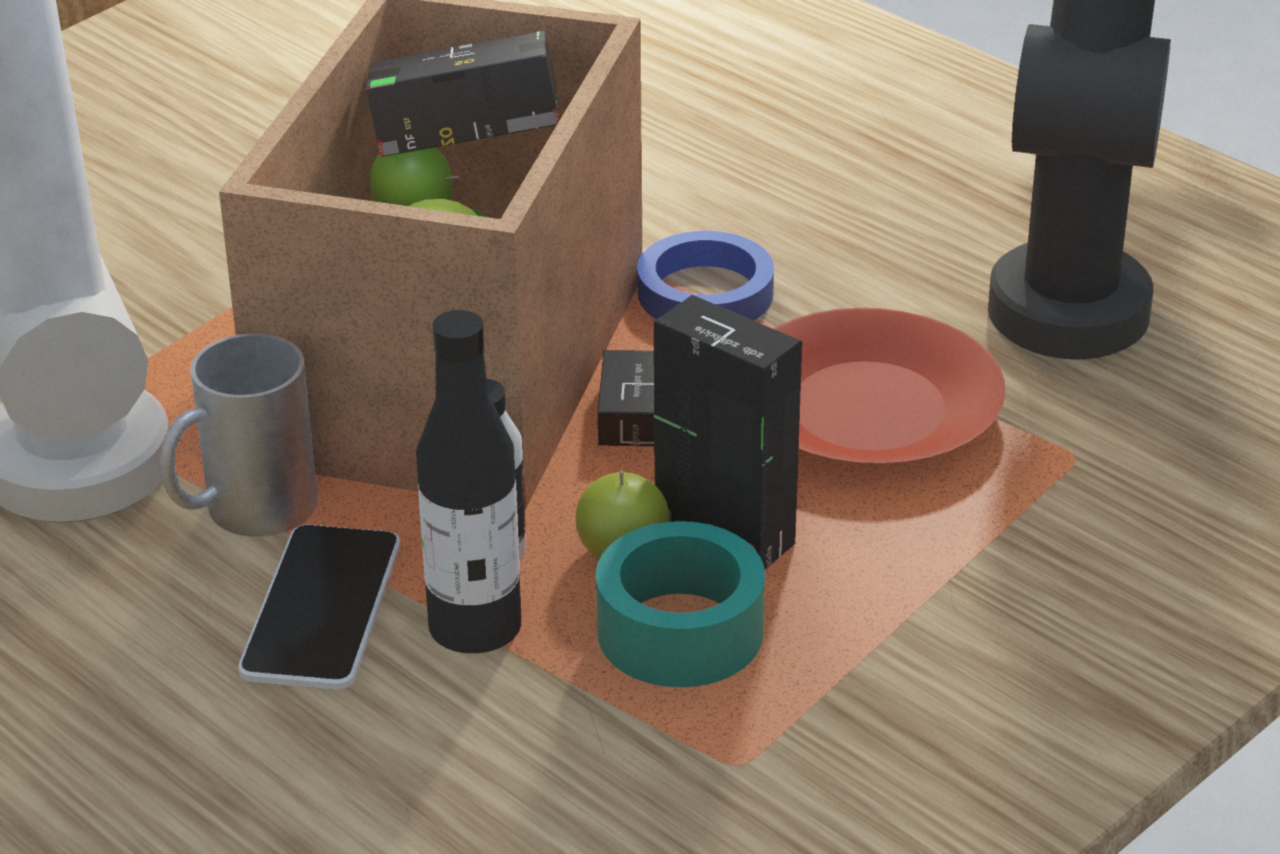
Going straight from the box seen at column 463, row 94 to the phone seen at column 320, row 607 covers 38 centimeters.
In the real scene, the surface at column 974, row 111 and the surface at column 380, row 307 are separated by 70 centimeters, point to point.
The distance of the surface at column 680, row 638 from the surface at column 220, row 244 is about 63 centimeters.
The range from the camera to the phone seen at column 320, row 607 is 172 centimeters.
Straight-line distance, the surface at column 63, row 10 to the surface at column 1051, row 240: 75 centimeters.
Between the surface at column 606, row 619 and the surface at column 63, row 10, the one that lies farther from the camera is the surface at column 63, row 10.
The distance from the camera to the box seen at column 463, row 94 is 185 centimeters.
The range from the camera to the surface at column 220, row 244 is 209 centimeters.
